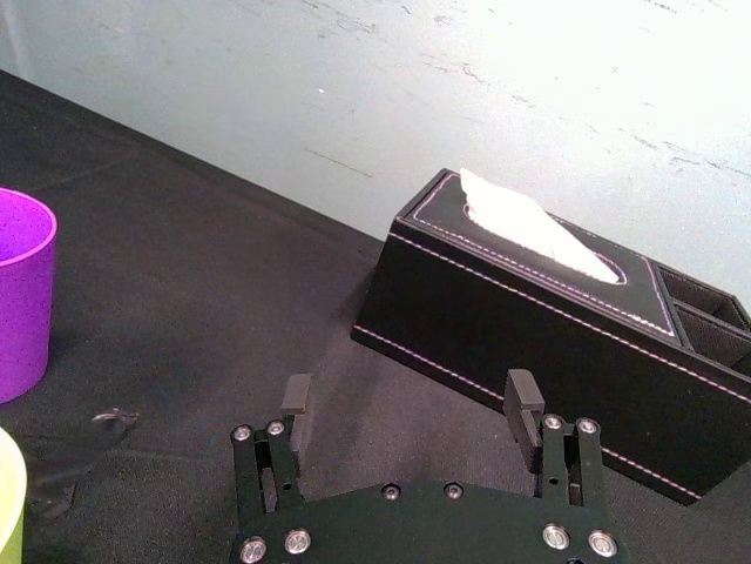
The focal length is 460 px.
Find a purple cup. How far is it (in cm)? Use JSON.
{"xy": [18, 294], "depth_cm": 17.5}
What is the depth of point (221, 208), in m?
0.399
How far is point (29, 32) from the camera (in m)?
0.779
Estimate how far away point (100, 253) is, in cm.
30.6
